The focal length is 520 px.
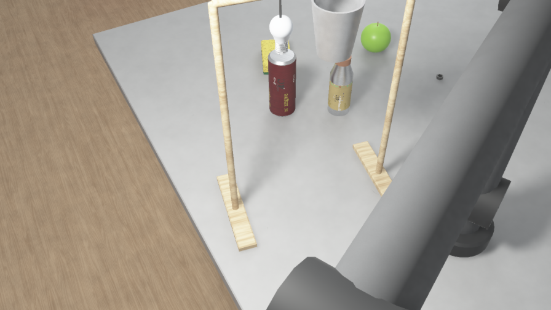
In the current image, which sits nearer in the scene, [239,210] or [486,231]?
[486,231]

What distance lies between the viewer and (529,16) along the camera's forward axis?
0.472 metres

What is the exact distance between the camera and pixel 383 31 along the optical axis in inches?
45.52

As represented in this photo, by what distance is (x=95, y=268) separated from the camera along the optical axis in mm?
1864

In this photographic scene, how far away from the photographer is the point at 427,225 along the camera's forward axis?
0.344 metres

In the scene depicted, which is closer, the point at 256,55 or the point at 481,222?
the point at 481,222

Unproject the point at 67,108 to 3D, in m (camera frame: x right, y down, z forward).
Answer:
(-0.985, -0.220, 2.476)

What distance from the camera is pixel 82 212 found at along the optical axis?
2041mm

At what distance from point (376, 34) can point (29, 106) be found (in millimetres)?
1938

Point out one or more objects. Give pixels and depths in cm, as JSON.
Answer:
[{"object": "cup", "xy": [336, 27], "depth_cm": 64.6}, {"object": "can", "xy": [282, 83], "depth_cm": 98.5}, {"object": "bulb", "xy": [281, 32], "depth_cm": 64.5}, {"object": "bottle", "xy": [340, 88], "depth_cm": 99.8}]

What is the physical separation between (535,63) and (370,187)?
19.45 inches

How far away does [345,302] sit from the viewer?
0.302 metres

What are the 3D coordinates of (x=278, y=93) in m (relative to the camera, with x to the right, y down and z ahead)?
(0.007, -0.118, 1.004)

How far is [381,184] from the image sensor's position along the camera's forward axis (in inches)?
35.73

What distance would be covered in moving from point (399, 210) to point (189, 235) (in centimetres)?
167.9

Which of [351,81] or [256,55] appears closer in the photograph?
[351,81]

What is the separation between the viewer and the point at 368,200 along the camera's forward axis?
0.898 m

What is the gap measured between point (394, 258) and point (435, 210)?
0.159ft
